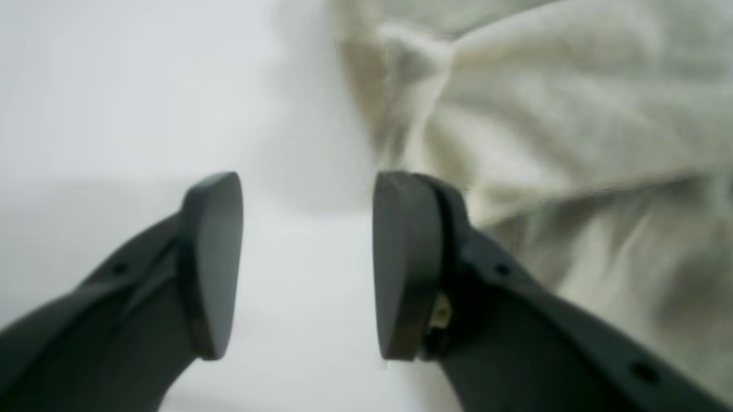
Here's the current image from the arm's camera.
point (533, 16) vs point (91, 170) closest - Point (533, 16)
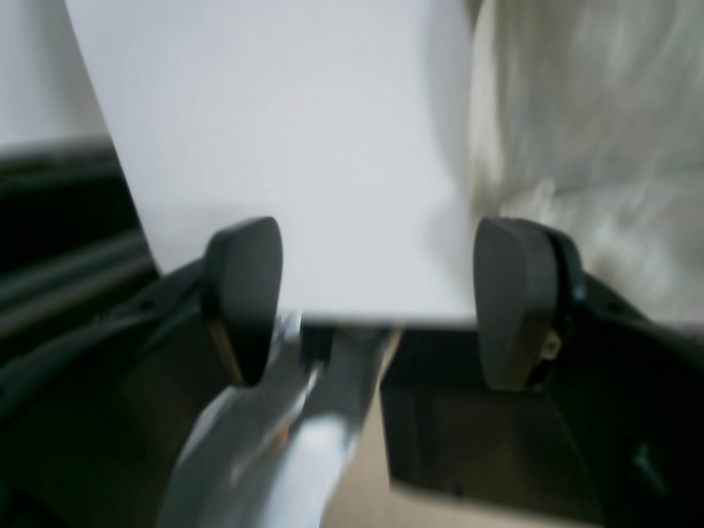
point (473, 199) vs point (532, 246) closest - Point (532, 246)
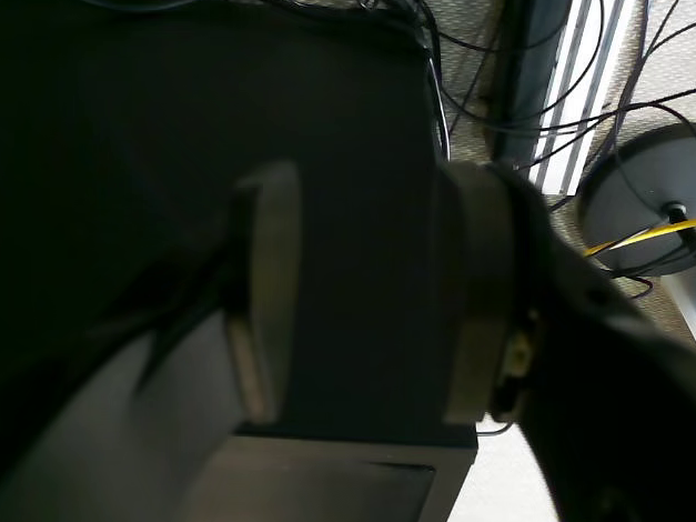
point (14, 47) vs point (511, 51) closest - Point (14, 47)
